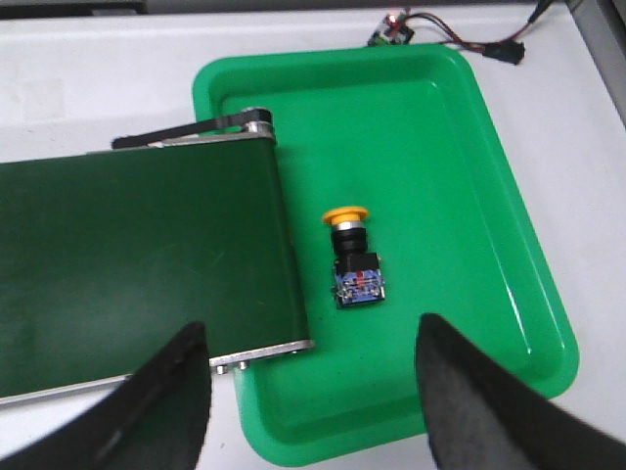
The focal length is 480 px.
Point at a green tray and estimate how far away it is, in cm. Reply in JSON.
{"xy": [385, 129], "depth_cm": 44.9}
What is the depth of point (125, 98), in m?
0.414
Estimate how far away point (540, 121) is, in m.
0.483
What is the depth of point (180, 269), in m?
0.303
